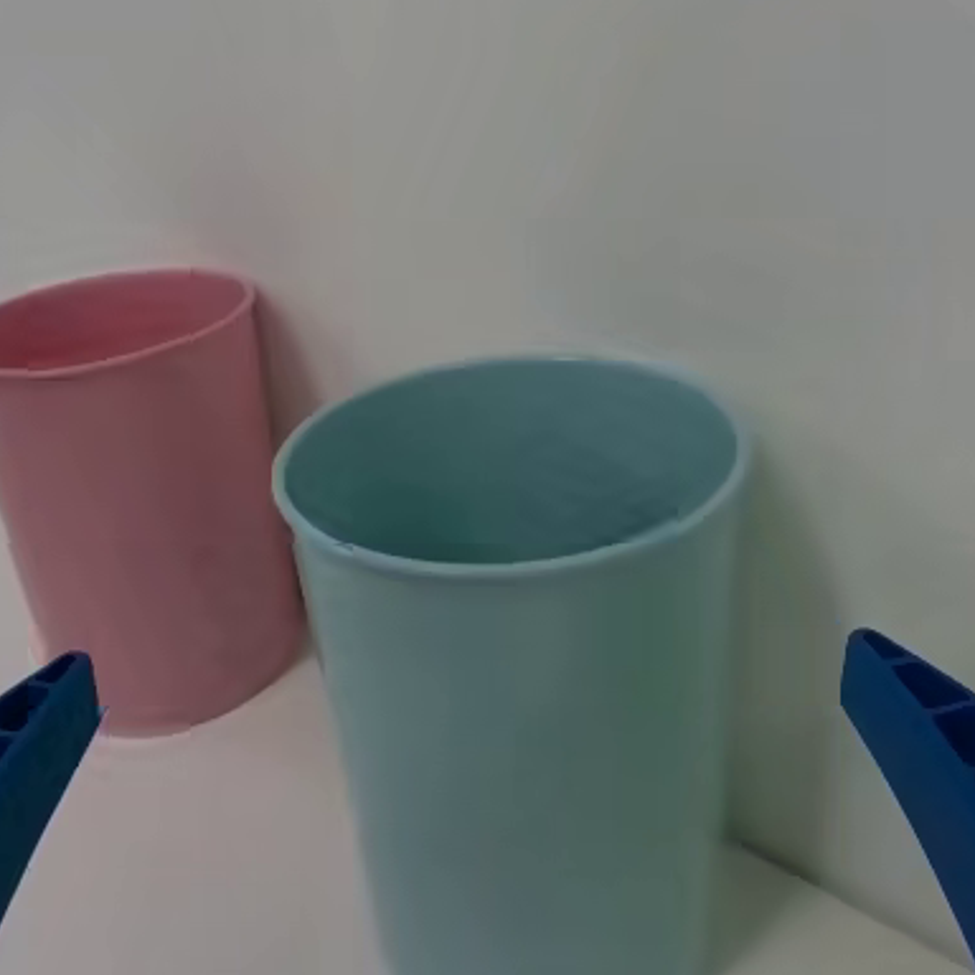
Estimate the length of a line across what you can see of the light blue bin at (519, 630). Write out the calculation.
Real span: about 13.3 cm
Edges: (331, 693), (718, 724)
Span in pixels = sqrt((718 - 331)^2 + (724 - 693)^2) = 388 px
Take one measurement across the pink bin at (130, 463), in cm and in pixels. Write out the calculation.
Real span: about 26.7 cm
Edges: (94, 279), (161, 729)
Span in pixels = sqrt((161 - 94)^2 + (729 - 279)^2) = 455 px
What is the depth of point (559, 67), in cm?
38.1
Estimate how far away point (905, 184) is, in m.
0.309
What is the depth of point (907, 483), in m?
0.342
